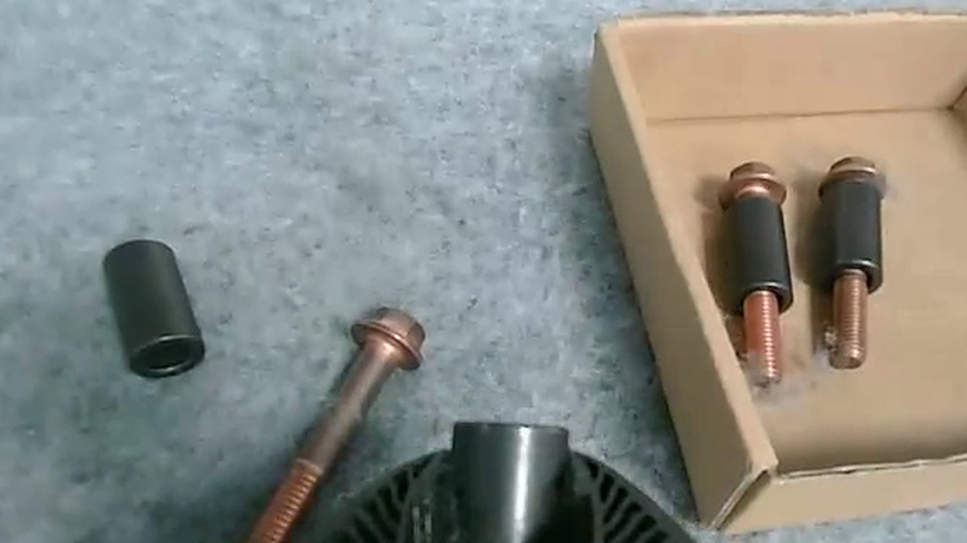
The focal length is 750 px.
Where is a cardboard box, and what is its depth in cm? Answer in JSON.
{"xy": [662, 259], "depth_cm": 19.4}
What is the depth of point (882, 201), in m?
0.26
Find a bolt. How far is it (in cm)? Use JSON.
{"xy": [326, 445], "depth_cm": 18.0}
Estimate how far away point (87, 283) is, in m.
0.20
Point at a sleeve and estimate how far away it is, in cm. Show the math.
Pixel: (151, 309)
Opposite edges: (133, 241), (171, 374)
Size in pixels = √((171 - 133)² + (374 - 241)²) = 138 px
Actual size ≈ 3.7 cm
Depth = focal length × actual size / size in pixels = 750 × 3.7 / 138 = 20.1 cm
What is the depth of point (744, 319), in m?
0.22
